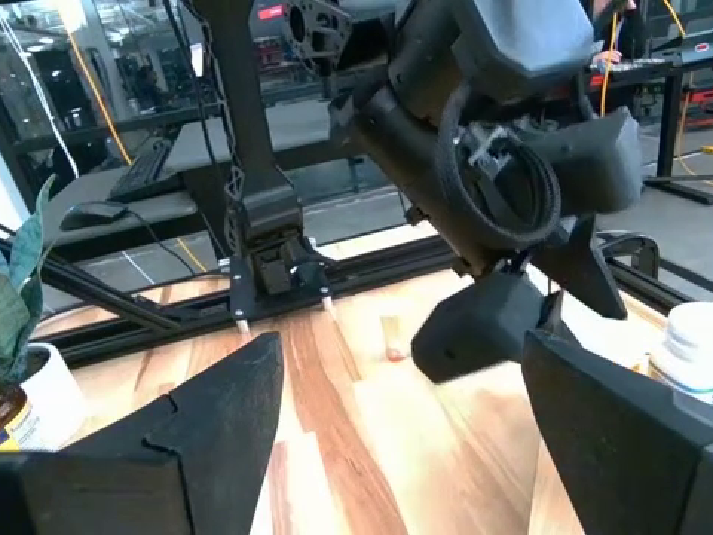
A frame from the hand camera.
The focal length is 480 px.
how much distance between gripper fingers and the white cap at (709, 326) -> approximately 21.6cm
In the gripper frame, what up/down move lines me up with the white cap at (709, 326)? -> 5.8cm down
